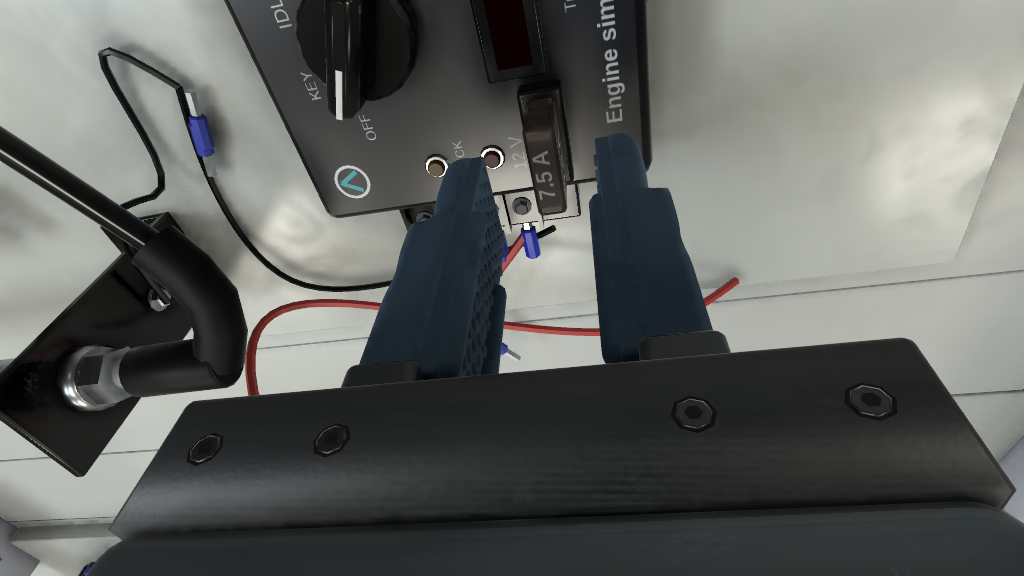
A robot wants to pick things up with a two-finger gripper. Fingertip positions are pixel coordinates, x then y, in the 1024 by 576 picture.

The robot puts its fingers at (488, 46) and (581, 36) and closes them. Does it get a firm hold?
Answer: No

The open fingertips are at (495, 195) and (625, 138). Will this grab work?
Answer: Yes

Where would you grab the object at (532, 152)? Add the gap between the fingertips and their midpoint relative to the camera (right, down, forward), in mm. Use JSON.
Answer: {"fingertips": [[498, 147], [600, 126]], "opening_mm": 33, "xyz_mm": [12, -49, 176]}

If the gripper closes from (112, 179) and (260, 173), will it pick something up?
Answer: Yes

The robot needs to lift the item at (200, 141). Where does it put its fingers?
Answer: [[137, 195], [190, 73]]

